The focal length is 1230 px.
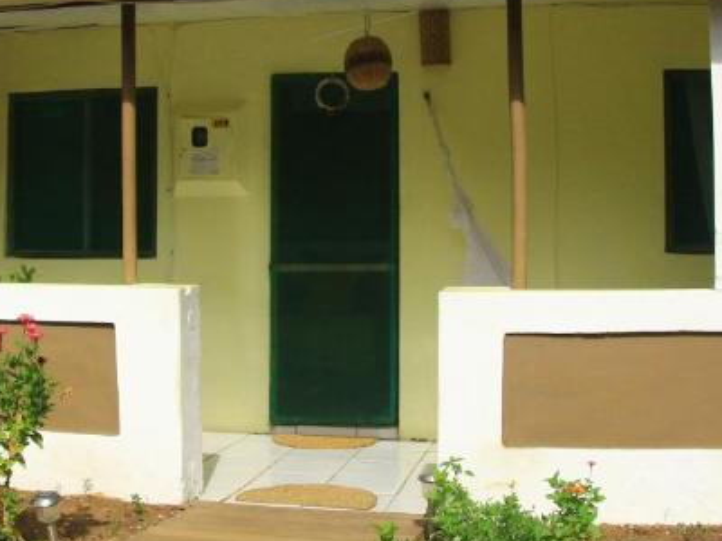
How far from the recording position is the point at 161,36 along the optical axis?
25.1 ft

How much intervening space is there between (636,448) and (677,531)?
1.30 feet

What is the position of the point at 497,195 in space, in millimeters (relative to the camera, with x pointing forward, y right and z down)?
(7360, 807, -453)

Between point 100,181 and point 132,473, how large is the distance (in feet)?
7.78

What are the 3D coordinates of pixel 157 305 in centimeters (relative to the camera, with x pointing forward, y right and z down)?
(598, -100, 17)

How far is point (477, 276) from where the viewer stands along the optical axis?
7383 millimetres

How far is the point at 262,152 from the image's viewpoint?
7.55 meters

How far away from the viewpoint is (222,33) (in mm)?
7575

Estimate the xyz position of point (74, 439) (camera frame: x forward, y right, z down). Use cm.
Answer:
(620, -145, 85)

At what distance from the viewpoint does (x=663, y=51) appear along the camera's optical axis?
726 centimetres

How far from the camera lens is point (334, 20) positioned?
24.1 feet

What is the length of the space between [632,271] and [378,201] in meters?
1.55

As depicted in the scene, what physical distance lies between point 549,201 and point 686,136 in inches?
34.2

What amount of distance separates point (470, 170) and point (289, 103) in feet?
3.87

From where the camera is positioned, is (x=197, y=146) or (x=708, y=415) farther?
(x=197, y=146)

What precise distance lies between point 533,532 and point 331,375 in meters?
2.48

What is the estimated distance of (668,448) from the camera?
5.71 meters

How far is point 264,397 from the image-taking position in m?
7.60

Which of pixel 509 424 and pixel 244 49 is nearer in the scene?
pixel 509 424

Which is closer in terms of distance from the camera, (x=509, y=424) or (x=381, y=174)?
(x=509, y=424)

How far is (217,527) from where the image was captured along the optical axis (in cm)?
559
